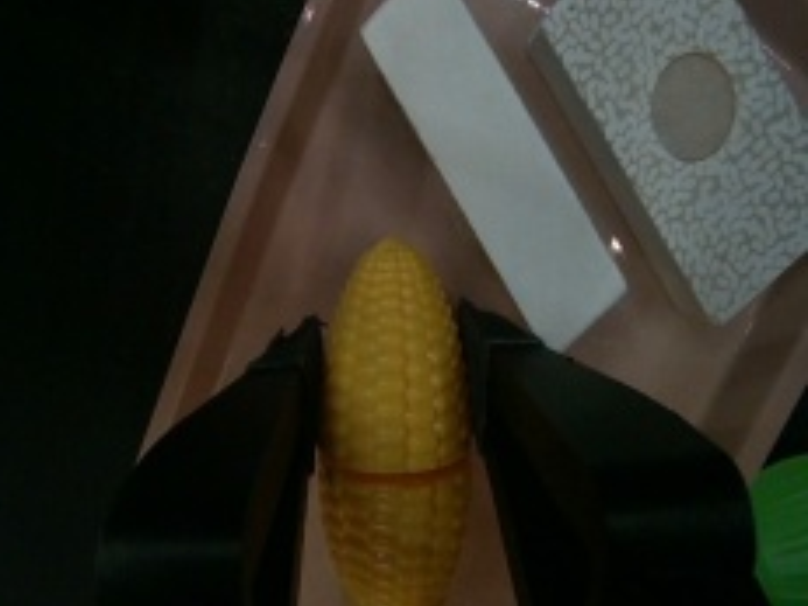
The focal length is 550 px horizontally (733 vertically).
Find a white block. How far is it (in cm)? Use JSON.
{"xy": [505, 134], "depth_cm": 13.1}
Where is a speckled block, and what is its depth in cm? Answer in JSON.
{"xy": [694, 106], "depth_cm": 12.7}
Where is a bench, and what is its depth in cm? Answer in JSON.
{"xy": [89, 71], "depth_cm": 17.7}
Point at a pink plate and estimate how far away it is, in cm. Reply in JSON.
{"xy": [264, 246], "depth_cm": 16.7}
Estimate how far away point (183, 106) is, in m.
0.173
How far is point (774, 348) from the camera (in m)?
0.143
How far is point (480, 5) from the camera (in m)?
0.153
